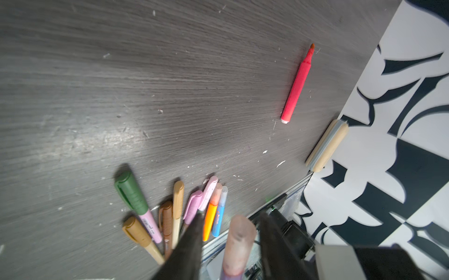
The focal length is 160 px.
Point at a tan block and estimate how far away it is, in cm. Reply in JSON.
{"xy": [327, 145], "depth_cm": 49.3}
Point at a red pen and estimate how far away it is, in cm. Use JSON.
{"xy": [296, 84], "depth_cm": 25.6}
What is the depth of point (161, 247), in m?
0.249
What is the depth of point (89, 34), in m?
0.097
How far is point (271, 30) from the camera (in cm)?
18.4
